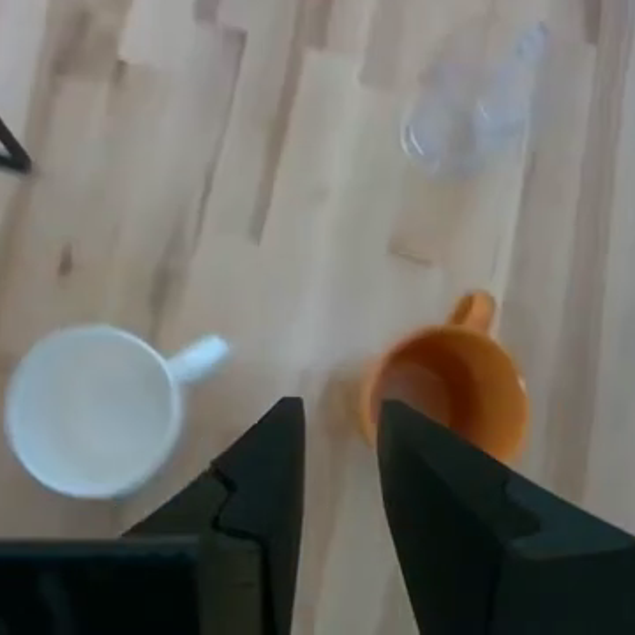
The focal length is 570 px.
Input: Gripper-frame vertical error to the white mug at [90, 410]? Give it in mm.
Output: In the gripper frame, the vertical correction needed to align with the white mug at [90, 410] is 97 mm down.
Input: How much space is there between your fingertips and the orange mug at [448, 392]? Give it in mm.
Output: 285 mm.
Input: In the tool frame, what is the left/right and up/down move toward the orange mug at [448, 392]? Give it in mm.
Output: It's 93 mm to the right and 116 mm down in the gripper's frame.
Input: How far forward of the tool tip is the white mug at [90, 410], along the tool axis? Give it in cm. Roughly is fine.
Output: Approx. 18 cm.
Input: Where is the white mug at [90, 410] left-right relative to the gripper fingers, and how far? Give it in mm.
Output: About 121 mm to the left.
